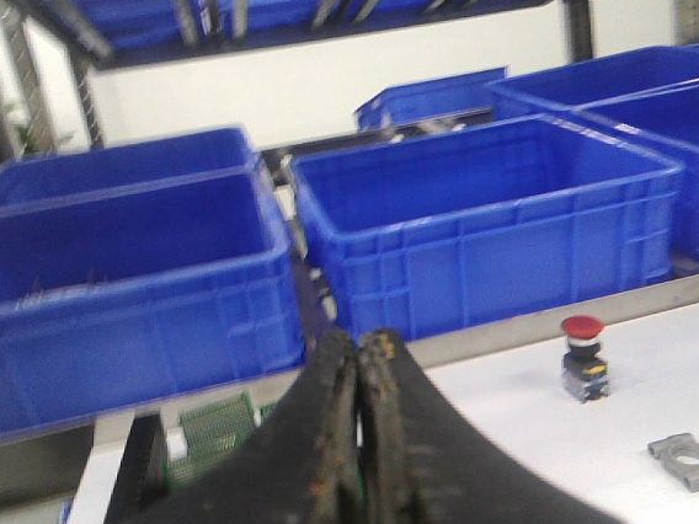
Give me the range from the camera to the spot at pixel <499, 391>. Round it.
Around 25 inches.
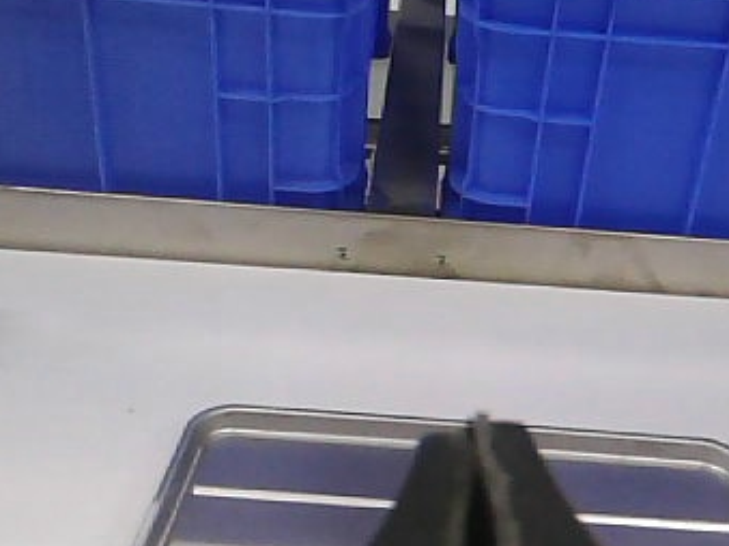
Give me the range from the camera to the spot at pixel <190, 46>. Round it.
Around 22 inches.
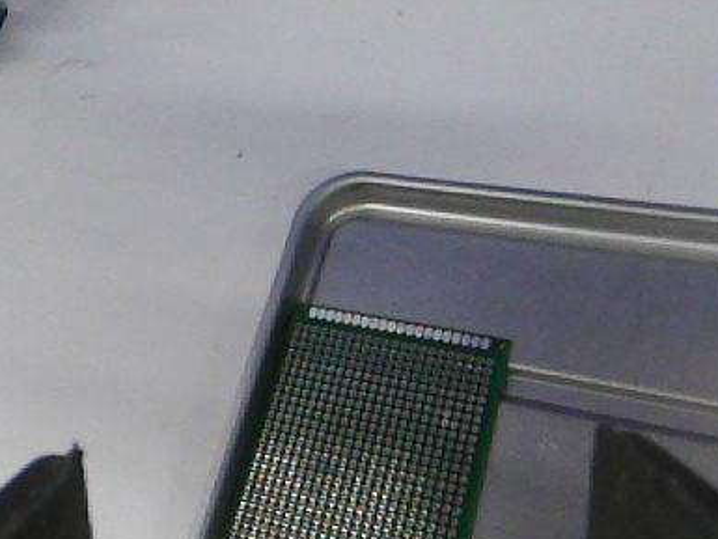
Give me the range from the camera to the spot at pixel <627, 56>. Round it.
Around 11 inches.
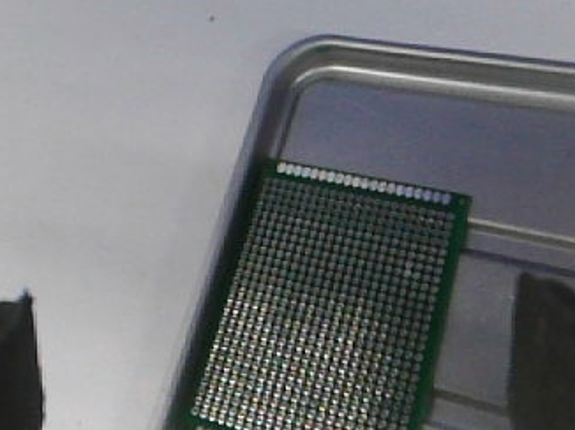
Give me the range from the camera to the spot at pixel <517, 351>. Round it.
Around 5 inches.
